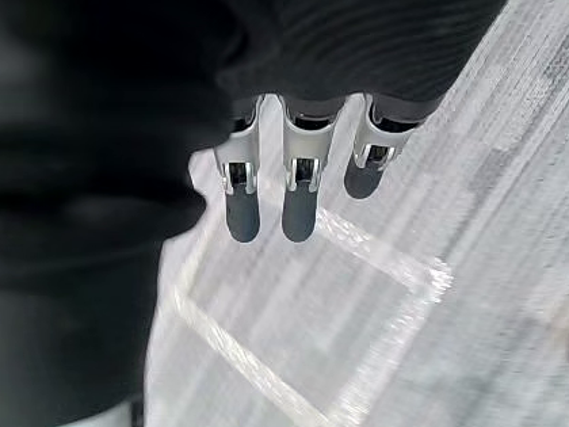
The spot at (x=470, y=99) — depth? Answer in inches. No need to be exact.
23 inches
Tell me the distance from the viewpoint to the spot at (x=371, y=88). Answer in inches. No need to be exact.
3 inches
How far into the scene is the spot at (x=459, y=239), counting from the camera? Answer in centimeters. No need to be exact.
55 centimeters
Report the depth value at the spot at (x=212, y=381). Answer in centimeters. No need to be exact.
67 centimeters
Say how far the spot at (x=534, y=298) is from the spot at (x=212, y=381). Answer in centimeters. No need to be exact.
50 centimeters
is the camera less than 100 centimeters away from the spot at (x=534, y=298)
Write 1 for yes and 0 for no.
1
